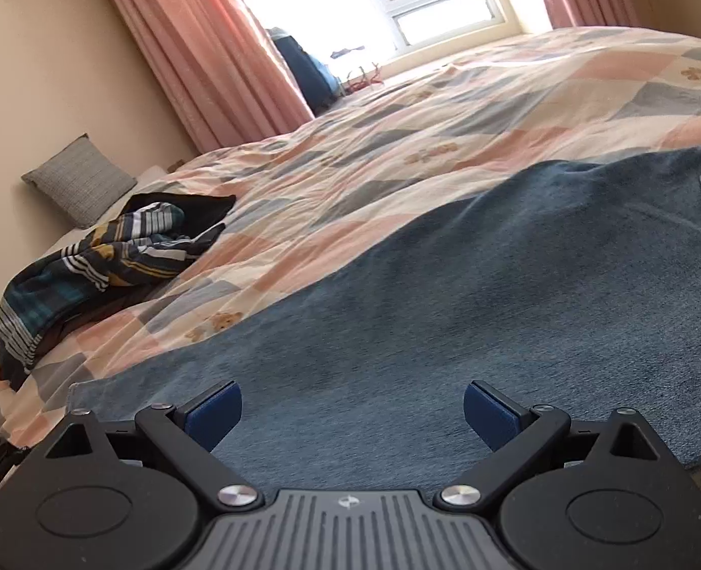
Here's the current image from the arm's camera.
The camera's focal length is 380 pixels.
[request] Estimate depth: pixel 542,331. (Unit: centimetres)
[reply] It's about 18.4 centimetres away.
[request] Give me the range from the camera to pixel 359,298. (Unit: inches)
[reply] Maybe 11.2 inches.
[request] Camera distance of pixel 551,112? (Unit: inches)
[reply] Roughly 17.2 inches.
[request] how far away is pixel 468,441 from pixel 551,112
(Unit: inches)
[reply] ~19.0 inches
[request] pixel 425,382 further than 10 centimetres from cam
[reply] yes
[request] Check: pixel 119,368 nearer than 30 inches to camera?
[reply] yes
